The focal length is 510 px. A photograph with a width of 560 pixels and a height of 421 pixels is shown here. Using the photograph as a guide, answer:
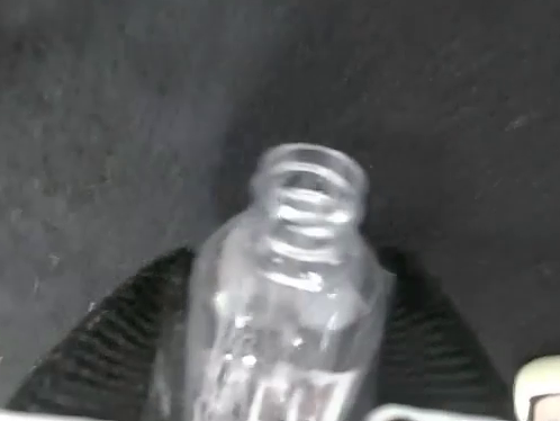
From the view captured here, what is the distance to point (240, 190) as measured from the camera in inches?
4.54

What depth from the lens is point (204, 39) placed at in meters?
0.096

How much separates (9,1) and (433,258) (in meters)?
0.106

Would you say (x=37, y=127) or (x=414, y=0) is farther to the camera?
(x=37, y=127)

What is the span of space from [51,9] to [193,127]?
1.38 inches

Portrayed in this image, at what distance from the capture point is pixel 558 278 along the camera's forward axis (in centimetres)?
12.4

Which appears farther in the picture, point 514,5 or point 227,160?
point 227,160

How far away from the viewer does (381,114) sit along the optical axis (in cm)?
10.2

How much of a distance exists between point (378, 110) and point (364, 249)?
32 mm

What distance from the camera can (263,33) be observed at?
94mm

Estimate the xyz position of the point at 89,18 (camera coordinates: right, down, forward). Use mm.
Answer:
(-36, -37, 96)

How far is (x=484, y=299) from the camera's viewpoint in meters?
0.131

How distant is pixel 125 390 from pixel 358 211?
5.9cm

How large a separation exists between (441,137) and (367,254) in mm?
30

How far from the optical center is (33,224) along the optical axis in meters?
0.132

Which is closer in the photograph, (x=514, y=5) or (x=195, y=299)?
(x=514, y=5)

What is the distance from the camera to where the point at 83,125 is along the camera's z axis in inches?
4.37

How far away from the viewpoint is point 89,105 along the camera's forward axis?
10.7 centimetres

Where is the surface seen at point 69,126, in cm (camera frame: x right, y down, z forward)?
(-4.7, -1.9, 11.1)

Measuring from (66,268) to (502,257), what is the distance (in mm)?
113

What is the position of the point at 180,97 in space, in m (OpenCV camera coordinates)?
(-0.021, -0.023, 0.104)
